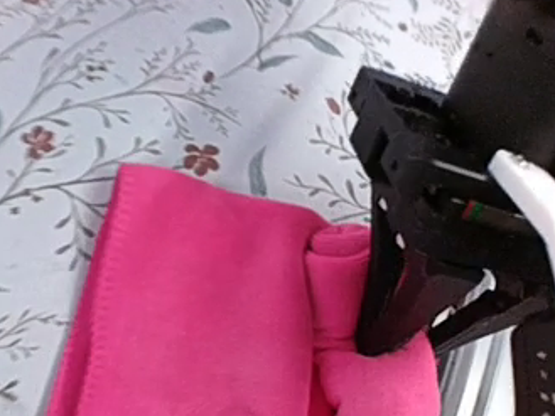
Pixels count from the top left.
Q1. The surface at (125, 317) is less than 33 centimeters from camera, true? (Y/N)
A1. Y

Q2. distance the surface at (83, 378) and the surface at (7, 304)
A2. 4.3 centimeters

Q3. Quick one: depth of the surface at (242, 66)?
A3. 29.4 centimeters

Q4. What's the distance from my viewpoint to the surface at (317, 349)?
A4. 22.2 centimeters

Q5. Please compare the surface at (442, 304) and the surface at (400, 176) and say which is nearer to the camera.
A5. the surface at (400, 176)

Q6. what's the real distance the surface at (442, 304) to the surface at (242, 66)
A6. 17.2 centimeters

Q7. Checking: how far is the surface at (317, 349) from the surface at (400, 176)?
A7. 10.0 centimeters

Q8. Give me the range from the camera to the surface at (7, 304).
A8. 19.9 centimeters

